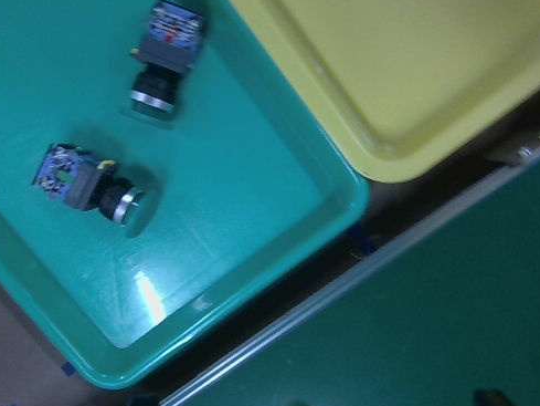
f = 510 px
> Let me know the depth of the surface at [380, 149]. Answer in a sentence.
The z-distance from the camera to the surface at [380, 149] is 13.7 inches.
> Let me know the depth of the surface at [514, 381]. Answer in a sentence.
The z-distance from the camera to the surface at [514, 381] is 12.5 inches.
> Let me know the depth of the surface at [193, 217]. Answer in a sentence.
The z-distance from the camera to the surface at [193, 217] is 14.7 inches.
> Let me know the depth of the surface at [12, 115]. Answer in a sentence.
The z-distance from the camera to the surface at [12, 115] is 14.3 inches.
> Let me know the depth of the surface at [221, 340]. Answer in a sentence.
The z-distance from the camera to the surface at [221, 340] is 15.3 inches.
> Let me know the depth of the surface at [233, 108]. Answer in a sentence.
The z-distance from the camera to the surface at [233, 108] is 14.1 inches.
